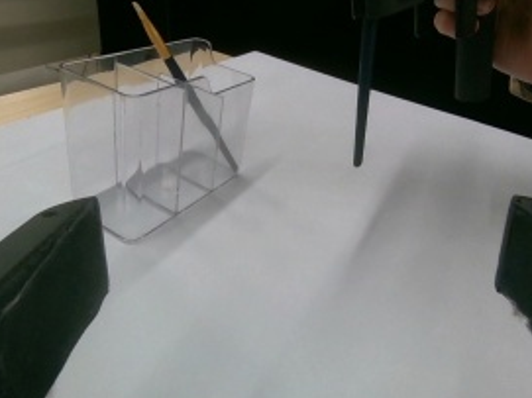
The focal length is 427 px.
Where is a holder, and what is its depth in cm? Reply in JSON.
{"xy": [156, 136], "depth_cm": 24.5}
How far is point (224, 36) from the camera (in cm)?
125.9
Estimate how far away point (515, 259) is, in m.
0.082
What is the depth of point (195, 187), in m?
0.309
